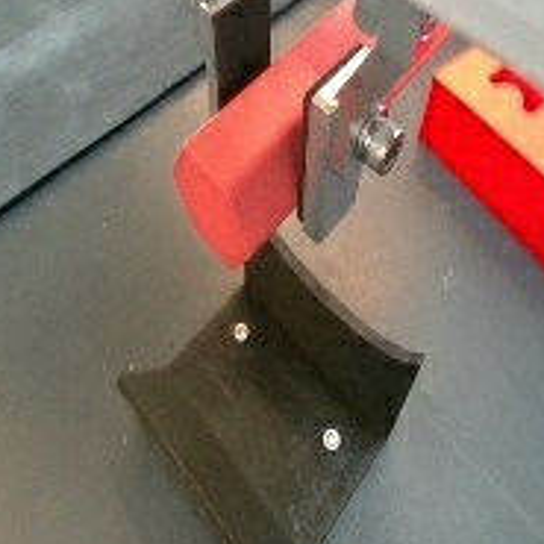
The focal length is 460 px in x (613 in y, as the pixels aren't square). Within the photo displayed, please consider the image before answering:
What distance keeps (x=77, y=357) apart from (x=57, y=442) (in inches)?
1.70

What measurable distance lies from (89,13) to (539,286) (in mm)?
389

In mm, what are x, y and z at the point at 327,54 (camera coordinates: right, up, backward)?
(17, 49, -136)

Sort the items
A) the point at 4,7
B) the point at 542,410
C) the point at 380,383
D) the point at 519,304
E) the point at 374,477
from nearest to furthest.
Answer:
the point at 380,383 → the point at 374,477 → the point at 542,410 → the point at 519,304 → the point at 4,7

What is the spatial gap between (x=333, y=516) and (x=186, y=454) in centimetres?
8.4

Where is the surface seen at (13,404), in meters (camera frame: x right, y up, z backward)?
(-0.163, -0.062, -0.284)

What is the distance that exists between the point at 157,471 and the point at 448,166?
286 millimetres

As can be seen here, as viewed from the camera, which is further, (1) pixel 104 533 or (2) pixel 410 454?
(2) pixel 410 454

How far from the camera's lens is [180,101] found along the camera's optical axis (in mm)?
415

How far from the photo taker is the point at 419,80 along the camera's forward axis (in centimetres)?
43.3

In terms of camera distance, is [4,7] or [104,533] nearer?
[104,533]

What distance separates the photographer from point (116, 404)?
28.6cm

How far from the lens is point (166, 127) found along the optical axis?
398 mm

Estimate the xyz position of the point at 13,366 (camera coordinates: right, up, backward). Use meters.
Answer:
(-0.169, -0.046, -0.295)

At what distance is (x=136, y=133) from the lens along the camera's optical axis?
39.4cm

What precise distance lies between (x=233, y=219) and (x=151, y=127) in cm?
30.1

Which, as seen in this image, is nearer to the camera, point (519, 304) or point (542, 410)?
point (542, 410)

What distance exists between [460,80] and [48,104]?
0.327 meters

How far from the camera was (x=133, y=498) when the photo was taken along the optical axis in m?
0.261

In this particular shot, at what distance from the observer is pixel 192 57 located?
0.424 metres

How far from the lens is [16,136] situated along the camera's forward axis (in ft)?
1.148

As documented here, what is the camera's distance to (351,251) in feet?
1.124

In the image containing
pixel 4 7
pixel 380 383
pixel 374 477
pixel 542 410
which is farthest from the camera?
pixel 4 7
